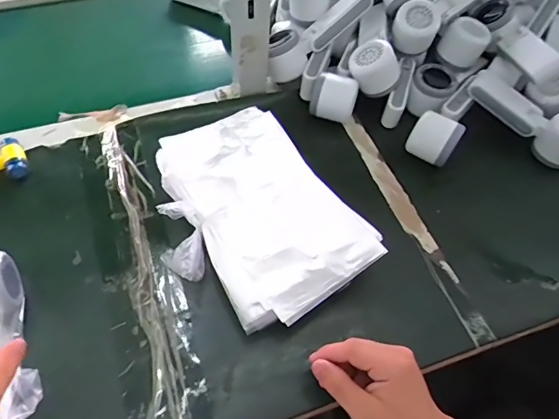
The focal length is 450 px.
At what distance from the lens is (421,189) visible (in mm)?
596

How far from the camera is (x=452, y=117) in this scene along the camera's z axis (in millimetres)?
596

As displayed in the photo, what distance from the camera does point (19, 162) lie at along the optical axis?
530mm

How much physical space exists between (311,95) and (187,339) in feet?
1.153

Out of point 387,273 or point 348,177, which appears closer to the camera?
point 387,273

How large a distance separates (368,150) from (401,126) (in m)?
0.069

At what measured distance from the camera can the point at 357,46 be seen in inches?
24.58

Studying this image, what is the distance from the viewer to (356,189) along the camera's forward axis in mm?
580

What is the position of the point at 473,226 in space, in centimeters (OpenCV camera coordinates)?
(24.5, 2.2, 58.0)

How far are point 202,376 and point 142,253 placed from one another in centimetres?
15.1

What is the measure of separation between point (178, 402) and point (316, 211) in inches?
9.04

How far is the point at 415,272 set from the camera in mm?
512

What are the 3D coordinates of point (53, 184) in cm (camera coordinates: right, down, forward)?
(-27.6, -3.0, 54.2)

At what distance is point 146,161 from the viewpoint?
557 millimetres

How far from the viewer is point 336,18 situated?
61.8 cm

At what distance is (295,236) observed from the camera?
45.5cm

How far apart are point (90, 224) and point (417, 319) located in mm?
390

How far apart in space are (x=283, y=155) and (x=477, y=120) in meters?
0.288

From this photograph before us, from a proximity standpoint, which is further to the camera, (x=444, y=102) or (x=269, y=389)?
(x=444, y=102)

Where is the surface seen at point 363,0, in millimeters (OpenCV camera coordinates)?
(113, -281, 612)

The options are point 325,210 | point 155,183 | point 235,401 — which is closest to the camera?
point 235,401

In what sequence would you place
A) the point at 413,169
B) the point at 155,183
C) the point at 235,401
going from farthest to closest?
the point at 413,169 → the point at 155,183 → the point at 235,401

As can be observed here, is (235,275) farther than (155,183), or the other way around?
(155,183)
